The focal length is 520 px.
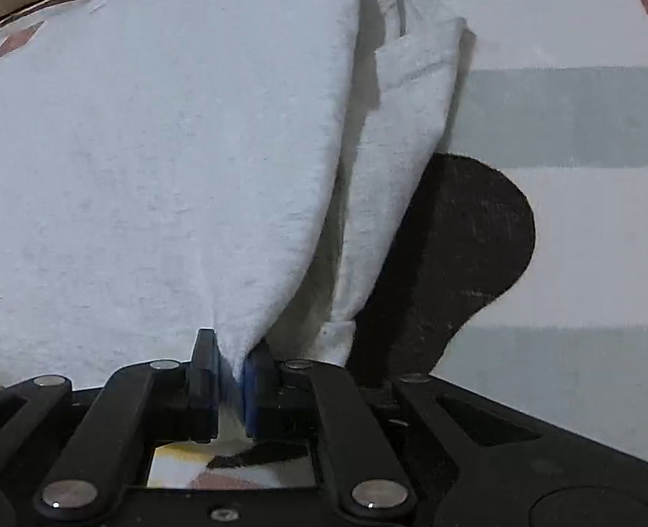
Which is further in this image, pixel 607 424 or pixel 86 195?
pixel 86 195

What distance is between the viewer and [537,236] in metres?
0.184

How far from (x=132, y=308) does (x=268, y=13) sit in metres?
0.170

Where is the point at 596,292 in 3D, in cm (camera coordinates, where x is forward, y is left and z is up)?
(16.6, -9.6, -1.1)

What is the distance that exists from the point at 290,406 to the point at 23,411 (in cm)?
4.8

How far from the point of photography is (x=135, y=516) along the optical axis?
5.4 cm

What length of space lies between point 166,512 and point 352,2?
9.33 inches

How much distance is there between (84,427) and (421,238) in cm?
14.5

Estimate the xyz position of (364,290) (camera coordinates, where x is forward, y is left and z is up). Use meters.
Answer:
(0.171, -0.013, -0.009)

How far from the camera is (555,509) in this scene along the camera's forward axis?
0.187 feet

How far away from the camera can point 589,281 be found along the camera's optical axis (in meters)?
0.169

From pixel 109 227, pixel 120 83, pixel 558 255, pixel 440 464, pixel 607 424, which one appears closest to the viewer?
pixel 440 464

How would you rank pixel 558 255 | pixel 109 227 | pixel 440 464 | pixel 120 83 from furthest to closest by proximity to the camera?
pixel 120 83, pixel 109 227, pixel 558 255, pixel 440 464

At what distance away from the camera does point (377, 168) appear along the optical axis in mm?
188

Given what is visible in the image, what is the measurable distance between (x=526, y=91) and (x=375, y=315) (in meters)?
0.131

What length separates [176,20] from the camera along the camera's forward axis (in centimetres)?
29.8

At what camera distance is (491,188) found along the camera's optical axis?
201mm

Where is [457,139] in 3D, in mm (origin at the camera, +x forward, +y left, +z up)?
(212, -57, 51)

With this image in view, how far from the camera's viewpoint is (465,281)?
18.3 centimetres

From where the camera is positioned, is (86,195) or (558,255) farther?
(86,195)

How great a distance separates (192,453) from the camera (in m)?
0.175

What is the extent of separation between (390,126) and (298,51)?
65 mm

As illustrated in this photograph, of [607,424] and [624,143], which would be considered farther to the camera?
[624,143]
